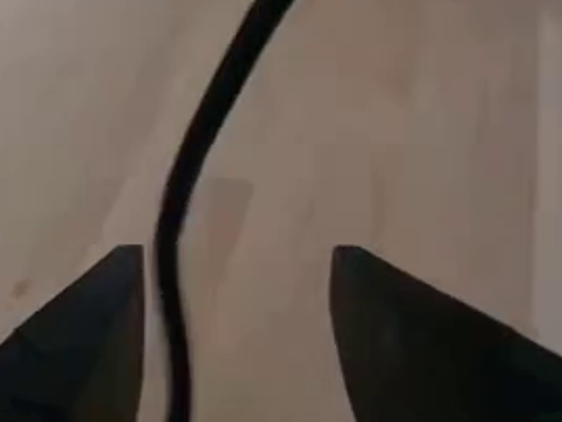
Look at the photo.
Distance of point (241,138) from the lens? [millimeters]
242 millimeters.
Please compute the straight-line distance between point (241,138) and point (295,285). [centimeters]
6.2 centimeters.
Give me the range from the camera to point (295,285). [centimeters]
20.8 centimeters.
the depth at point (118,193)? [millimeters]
227 millimeters.
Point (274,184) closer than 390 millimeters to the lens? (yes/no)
Yes.
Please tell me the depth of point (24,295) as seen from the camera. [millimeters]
203 millimeters.
